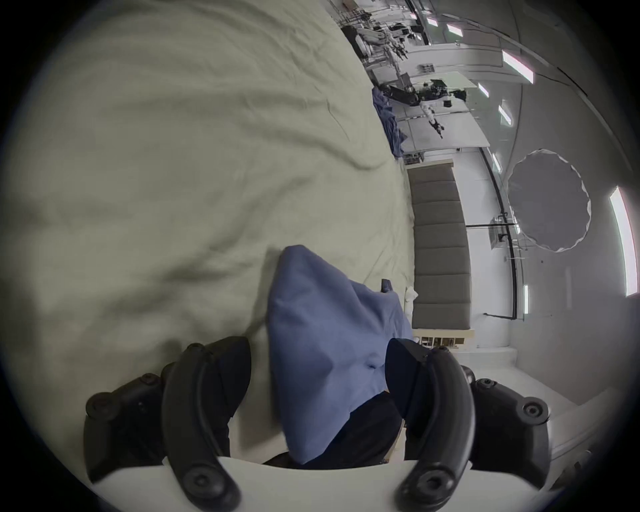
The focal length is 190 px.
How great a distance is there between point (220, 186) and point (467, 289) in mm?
1182

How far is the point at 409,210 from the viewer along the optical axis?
0.96 metres

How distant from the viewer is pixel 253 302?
100 millimetres

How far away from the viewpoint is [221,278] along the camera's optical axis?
8.4 cm

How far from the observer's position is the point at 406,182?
1.08 m

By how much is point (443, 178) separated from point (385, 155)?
2.917 feet

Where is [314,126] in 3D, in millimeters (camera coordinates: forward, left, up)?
(162, 6, 132)

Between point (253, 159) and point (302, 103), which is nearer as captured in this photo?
point (253, 159)

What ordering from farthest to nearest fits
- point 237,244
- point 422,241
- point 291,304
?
point 422,241 > point 291,304 > point 237,244

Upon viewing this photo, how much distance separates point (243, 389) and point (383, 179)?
1.568 ft

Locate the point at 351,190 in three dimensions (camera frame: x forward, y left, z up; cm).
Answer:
(23.4, -4.1, 8.6)

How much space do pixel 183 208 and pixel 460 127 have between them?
11.933 feet

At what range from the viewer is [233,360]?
0.08 meters

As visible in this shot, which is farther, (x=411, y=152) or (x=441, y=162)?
(x=411, y=152)

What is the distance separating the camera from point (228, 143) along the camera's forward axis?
0.09 meters

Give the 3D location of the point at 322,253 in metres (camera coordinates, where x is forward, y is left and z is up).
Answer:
(0.167, -0.002, 0.003)

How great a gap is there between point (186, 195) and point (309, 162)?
4.51 inches

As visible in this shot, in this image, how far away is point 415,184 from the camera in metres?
1.16

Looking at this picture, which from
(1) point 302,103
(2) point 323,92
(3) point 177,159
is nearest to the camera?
(3) point 177,159

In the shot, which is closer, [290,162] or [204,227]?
[204,227]

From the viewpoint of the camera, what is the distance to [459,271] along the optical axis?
35.09 inches

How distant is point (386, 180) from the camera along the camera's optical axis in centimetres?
45.9

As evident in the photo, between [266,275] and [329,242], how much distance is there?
8.4cm
